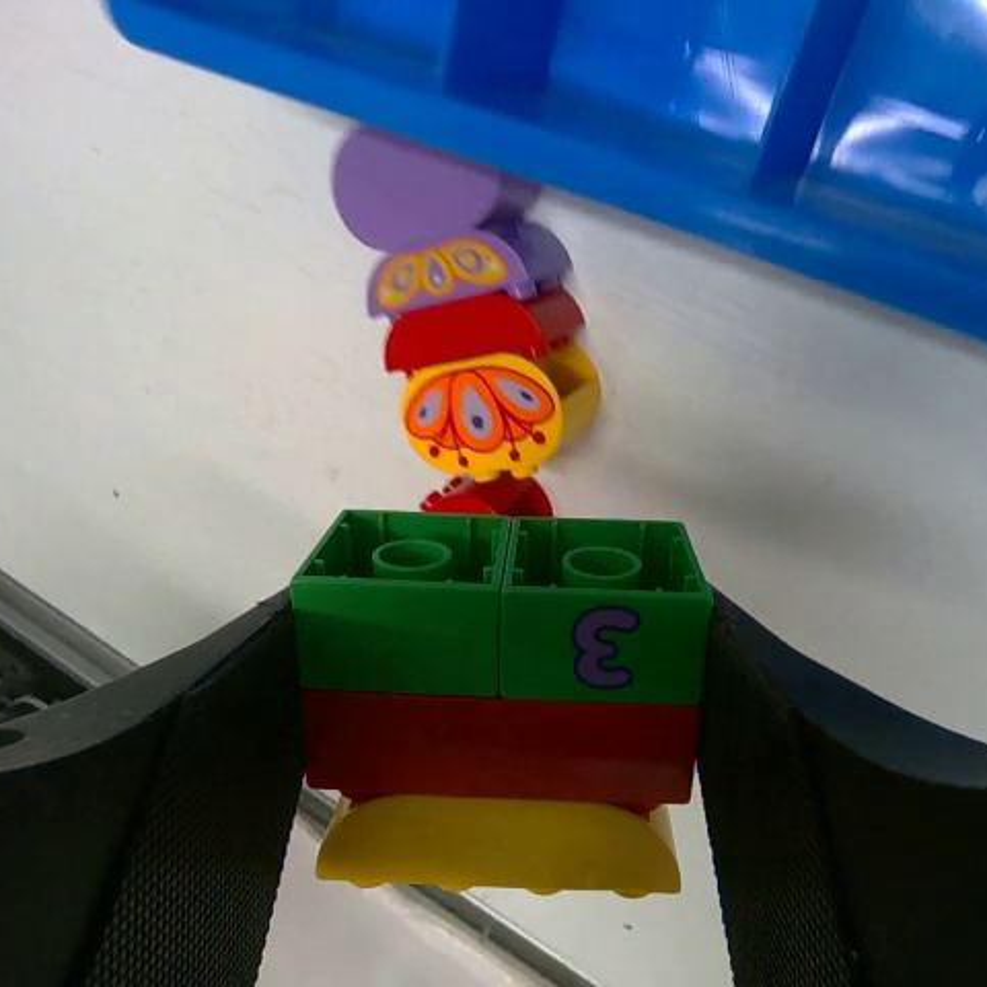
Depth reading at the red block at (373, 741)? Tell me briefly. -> About 129 millimetres.
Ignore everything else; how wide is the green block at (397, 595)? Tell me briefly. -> Best guess: 32 millimetres.
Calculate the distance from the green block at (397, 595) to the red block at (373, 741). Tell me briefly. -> About 26 millimetres apart.
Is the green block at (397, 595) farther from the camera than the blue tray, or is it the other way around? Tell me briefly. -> Probably the blue tray.
